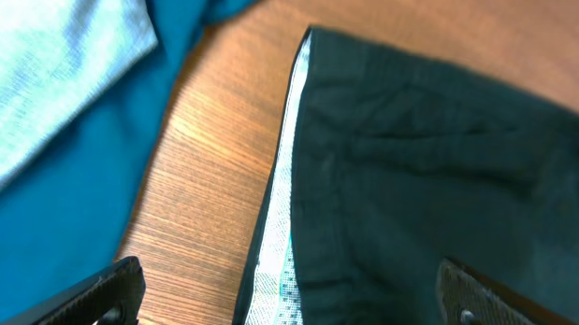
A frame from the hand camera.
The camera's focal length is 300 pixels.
(1) Need the closer of the spot at pixel (98, 147) and the spot at pixel (348, 68) to the camera.
A: the spot at pixel (348, 68)
B: the spot at pixel (98, 147)
Solution: B
(2) Kindly provide the distance between the spot at pixel (364, 203) and the spot at pixel (253, 55).
A: 20 millimetres
B: 76 millimetres
C: 39 millimetres
D: 149 millimetres
Solution: D
(3) Checking: how far is the spot at pixel (348, 68) from the spot at pixel (98, 147)?
A: 114 millimetres
B: 186 millimetres
C: 305 millimetres
Solution: B
(4) Tell me how far into the scene the spot at pixel (461, 190) sits, measured from the camera.
A: 1319 millimetres
B: 283 millimetres
C: 611 millimetres
D: 2848 millimetres
Solution: B
(5) Report the depth value at the spot at pixel (253, 55).
A: 118 millimetres
B: 58 millimetres
C: 238 millimetres
Solution: C
(6) Out of the spot at pixel (420, 151) and the spot at pixel (204, 46), which one is the farther away?
A: the spot at pixel (420, 151)
B: the spot at pixel (204, 46)
Solution: A
(7) For this image, determine the depth of the spot at pixel (364, 203).
A: 251 millimetres
B: 140 millimetres
C: 452 millimetres
D: 814 millimetres
Solution: A
